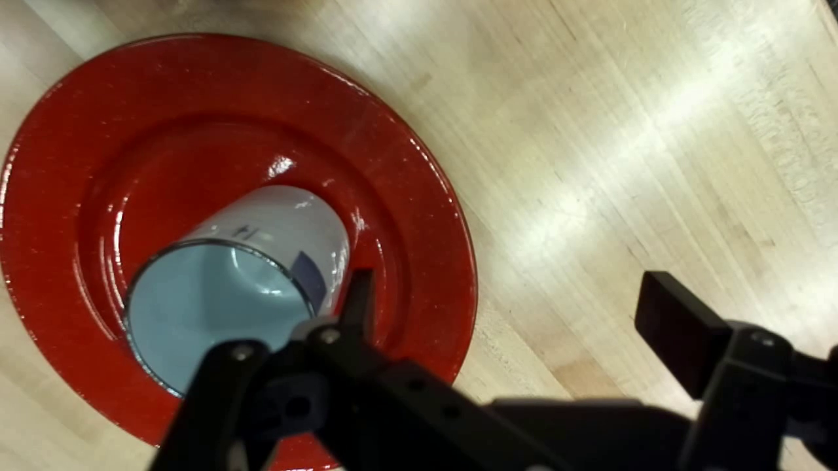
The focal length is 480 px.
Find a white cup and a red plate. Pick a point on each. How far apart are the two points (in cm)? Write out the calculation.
White cup: pixel (245, 279), depth: about 26.7 cm
Red plate: pixel (193, 118), depth: about 24.1 cm
Difference across the image: about 8.5 cm
Depth difference = 26.7 - 24.1 = 2.6 cm
Total distance = sqrt(difference across the image^2 + depth difference^2) = sqrt(8.5^2 + 2.6^2) = 8.9 cm
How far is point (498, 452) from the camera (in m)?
0.072
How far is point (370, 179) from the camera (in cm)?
24.3
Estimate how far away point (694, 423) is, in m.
0.079
